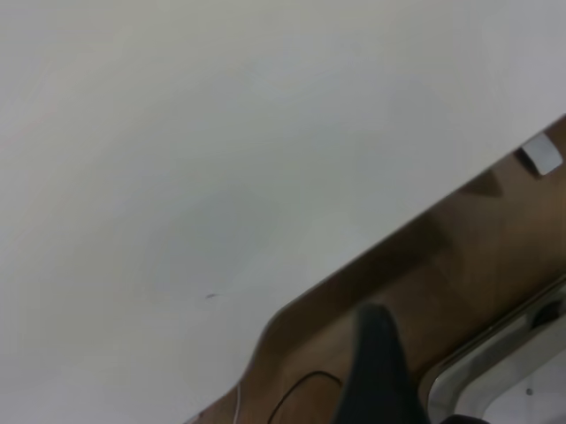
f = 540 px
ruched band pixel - not visible
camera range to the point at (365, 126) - 0.384 m
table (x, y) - (176, 176)
